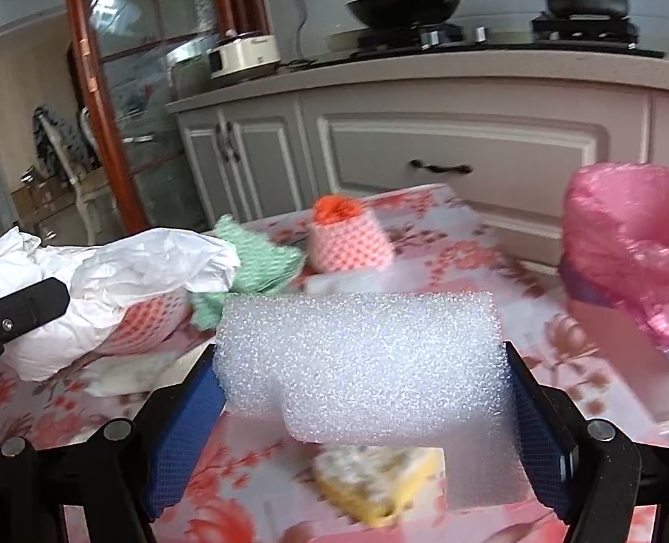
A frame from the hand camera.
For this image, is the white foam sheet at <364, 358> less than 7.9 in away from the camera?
Yes
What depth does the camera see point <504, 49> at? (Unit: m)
0.511 m
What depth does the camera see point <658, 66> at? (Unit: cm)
33.0 cm
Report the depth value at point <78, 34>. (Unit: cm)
110.0 cm
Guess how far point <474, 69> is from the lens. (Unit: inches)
21.0 in
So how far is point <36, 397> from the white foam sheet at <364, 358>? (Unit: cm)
42.2 cm
